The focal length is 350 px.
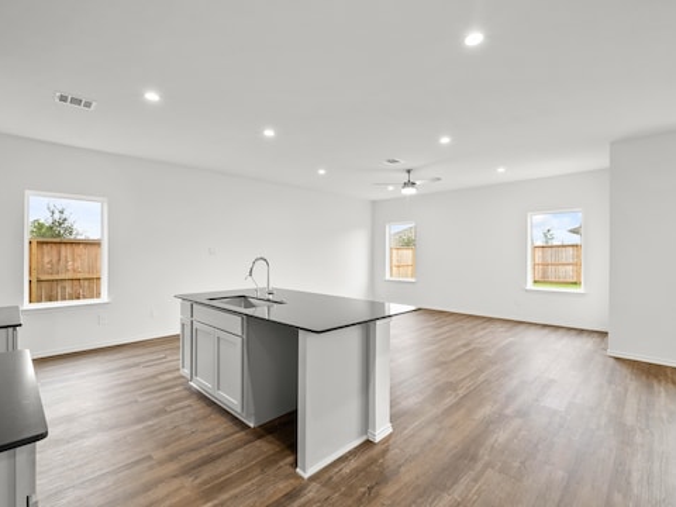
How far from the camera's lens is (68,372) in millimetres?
3669

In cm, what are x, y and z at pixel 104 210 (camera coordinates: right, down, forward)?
(-316, -58, 471)

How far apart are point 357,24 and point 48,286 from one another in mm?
4747

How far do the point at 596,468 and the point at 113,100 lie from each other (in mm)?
4573

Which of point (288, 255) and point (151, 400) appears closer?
point (151, 400)

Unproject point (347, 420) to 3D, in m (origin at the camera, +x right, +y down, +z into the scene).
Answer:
(0.06, 1.11, 2.34)

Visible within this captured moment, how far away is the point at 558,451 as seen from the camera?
2.35 meters

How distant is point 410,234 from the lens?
8398mm

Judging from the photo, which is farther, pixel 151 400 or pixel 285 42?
pixel 151 400

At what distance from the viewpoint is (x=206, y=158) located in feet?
16.3

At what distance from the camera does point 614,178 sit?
4353 mm

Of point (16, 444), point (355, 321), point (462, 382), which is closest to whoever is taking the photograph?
point (16, 444)

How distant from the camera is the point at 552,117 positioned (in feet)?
11.6

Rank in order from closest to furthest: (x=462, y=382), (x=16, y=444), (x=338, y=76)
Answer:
1. (x=16, y=444)
2. (x=338, y=76)
3. (x=462, y=382)

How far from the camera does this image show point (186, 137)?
4066 mm

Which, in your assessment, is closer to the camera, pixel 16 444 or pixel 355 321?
pixel 16 444

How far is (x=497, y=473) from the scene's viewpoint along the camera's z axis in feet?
6.96

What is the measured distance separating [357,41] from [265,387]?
2.54 meters

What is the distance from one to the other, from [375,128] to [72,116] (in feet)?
10.1

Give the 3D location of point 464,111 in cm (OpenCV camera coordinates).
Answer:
(121, -136, 339)

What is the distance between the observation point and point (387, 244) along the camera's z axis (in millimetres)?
8853

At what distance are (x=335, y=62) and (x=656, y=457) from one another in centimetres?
341

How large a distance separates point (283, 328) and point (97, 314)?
3272 millimetres
